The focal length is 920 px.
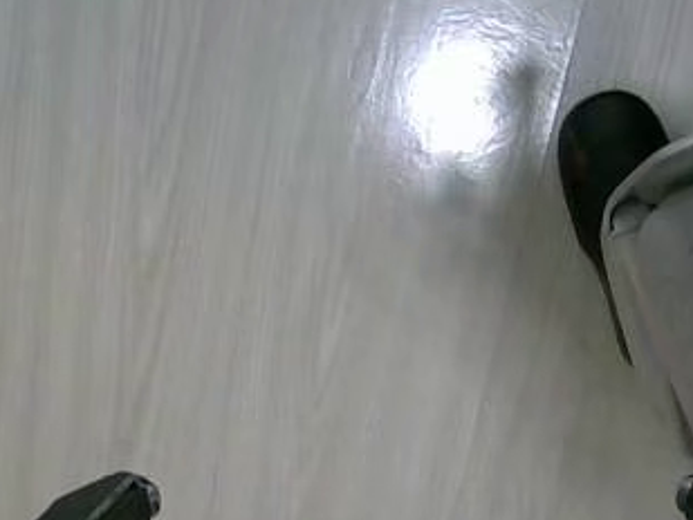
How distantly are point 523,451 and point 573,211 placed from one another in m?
0.178

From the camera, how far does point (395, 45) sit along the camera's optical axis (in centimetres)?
59.7

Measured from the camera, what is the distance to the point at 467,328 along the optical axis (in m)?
0.628

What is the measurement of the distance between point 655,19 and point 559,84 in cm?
7.3

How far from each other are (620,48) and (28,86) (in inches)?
15.20

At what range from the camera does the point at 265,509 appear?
0.672 m

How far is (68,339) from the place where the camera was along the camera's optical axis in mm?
656

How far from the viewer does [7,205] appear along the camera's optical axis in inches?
25.34

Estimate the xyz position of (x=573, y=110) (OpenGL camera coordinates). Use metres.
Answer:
(0.140, 0.091, -0.578)

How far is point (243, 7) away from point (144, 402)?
0.280m

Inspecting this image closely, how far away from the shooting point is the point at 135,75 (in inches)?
24.28

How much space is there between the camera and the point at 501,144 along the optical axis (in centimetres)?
59.8

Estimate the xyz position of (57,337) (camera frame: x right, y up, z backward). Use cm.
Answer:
(-20.8, -5.6, -65.7)

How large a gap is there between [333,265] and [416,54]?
147mm

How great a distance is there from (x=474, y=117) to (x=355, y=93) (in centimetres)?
7.8

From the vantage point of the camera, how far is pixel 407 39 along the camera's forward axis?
596mm

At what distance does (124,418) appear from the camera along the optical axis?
66.1 centimetres

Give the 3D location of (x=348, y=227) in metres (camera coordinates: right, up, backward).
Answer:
(0.001, 0.021, -0.624)
